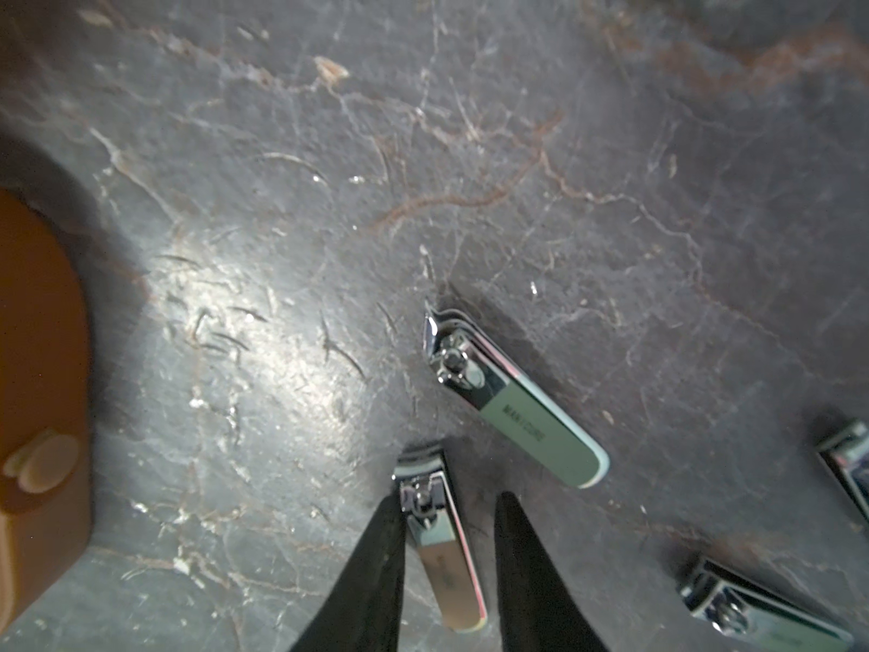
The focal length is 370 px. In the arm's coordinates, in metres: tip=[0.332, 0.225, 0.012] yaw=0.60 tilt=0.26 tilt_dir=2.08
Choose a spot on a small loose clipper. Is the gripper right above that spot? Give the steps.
Small loose clipper: pixel (446, 559)
Going straight down, the gripper lands at: (454, 526)
Error right in the picture ≈ -0.002 m
Error up in the picture ≈ -0.008 m
Picture right, in the arm's axes = (cos(yaw), sin(yaw)) = (cos(0.60), sin(0.60)) = (0.825, 0.565)
Picture up, in the arm's axes = (-sin(yaw), cos(yaw)) = (-0.565, 0.825)
Move = error right × picture right + error up × picture up = -0.002 × (0.825, 0.565) + (-0.008) × (-0.565, 0.825) = (0.003, -0.008) m
Goal = tip + move = (0.332, 0.225) + (0.003, -0.008) = (0.335, 0.217) m
Distance to move = √(0.003² + (-0.008)²) = 0.009 m
Lined up (within 0.02 m)? 0.009 < 0.02, so yes
